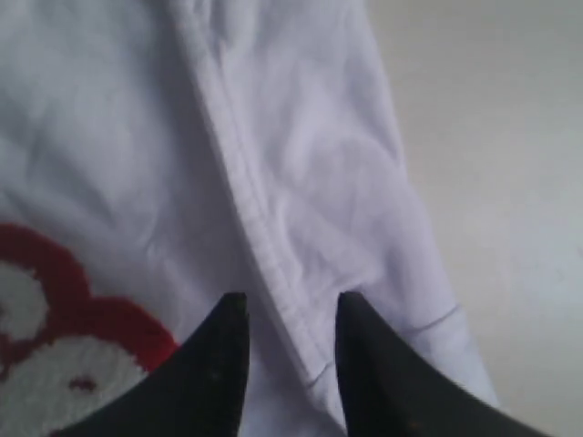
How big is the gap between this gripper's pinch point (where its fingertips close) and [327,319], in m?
0.050

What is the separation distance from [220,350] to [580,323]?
0.627ft

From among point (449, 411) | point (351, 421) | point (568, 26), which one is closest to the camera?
point (449, 411)

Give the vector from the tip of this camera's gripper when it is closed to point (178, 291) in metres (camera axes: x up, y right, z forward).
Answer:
(0.002, -0.040, 0.036)

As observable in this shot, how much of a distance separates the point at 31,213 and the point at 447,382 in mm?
127

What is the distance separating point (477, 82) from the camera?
0.172 meters

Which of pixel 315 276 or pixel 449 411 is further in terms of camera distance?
pixel 315 276

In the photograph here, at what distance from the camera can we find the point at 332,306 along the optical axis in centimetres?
16.8

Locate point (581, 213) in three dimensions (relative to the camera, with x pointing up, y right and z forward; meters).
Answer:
(-0.006, 0.126, 0.196)

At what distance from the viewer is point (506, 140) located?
0.180 metres

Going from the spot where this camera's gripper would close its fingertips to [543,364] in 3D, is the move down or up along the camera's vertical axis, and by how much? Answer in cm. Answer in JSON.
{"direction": "down", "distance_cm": 4.1}

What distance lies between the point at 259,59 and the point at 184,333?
9.8 cm

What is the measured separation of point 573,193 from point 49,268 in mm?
203

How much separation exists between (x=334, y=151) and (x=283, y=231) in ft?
0.112

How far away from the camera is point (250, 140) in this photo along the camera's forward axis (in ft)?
0.501

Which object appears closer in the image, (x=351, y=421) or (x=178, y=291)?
(x=351, y=421)

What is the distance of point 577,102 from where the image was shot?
185mm

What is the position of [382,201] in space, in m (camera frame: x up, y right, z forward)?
(-0.001, 0.034, 0.167)

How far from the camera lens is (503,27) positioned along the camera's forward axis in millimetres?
171

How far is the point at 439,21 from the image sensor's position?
0.537 feet

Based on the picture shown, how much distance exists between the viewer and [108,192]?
14.5cm

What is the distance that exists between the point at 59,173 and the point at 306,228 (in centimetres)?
8.3

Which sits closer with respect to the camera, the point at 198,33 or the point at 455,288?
the point at 198,33

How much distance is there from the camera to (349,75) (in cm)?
15.8

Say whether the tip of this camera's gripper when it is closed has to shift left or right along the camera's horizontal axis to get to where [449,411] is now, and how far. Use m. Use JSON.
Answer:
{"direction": "right", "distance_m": 0.022}

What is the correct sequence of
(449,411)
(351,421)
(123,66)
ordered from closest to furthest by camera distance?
1. (449,411)
2. (351,421)
3. (123,66)

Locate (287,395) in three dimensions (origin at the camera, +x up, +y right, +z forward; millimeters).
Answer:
(-74, -1, 171)
